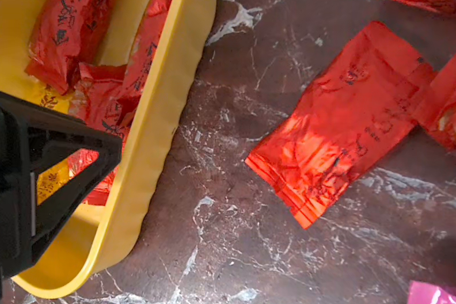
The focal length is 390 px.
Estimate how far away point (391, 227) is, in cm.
21.6
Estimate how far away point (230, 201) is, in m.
0.26
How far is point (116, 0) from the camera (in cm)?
30.0
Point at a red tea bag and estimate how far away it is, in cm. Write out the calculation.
Position in the image: (73, 20)
Opposite edges: (42, 7), (104, 33)
Apparent span = √((104 - 42)² + (33 - 7)²) = 67 px
Actual span ≈ 4.9 cm
Depth = focal length · actual span / apparent span = 390 · 4.9 / 67 = 28.5 cm
